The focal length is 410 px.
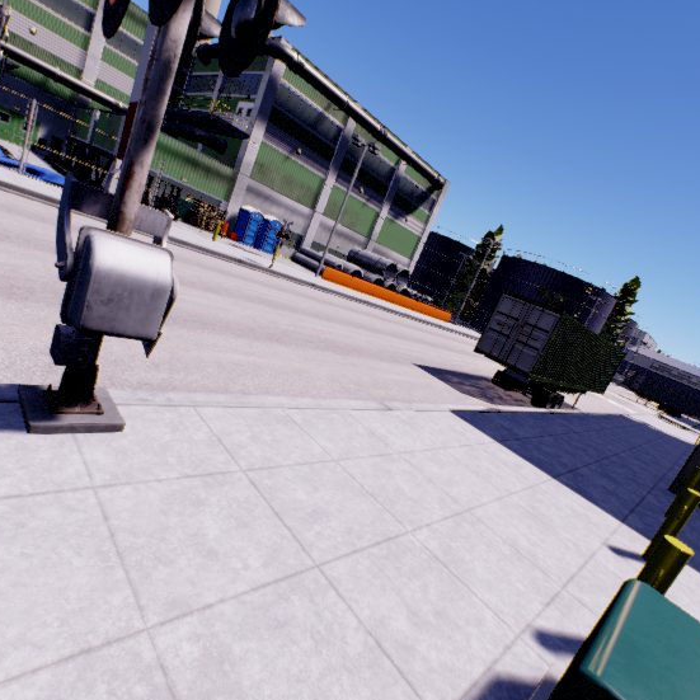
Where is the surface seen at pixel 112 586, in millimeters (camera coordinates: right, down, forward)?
(-1379, 1381, 2399)

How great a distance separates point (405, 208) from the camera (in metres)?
46.4

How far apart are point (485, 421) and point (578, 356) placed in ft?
27.7

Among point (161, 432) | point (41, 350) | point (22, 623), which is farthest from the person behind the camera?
point (41, 350)

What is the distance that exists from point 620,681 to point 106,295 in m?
3.70

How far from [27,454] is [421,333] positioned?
23360mm

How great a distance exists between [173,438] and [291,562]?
176cm

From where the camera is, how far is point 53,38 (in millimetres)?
35693

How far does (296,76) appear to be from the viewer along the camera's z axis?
33055 millimetres

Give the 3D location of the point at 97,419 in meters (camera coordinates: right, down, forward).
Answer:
(-2.23, 0.62, 3.71)

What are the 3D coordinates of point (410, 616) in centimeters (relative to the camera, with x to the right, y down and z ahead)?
(47, 202, 299)

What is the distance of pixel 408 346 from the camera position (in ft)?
59.3

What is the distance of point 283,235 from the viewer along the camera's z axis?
22.7 meters

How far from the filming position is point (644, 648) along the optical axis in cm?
192

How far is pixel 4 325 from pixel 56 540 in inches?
167

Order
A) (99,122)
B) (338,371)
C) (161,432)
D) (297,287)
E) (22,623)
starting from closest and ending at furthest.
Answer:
(22,623) → (161,432) → (338,371) → (297,287) → (99,122)

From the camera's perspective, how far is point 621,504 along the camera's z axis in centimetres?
752

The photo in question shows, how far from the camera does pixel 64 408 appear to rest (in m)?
3.63

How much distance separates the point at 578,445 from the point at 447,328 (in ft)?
86.1

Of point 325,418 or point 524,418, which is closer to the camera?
point 325,418

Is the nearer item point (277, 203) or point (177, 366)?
point (177, 366)

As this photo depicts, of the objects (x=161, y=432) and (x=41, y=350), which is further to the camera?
(x=41, y=350)

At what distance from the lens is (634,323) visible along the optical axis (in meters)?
73.0
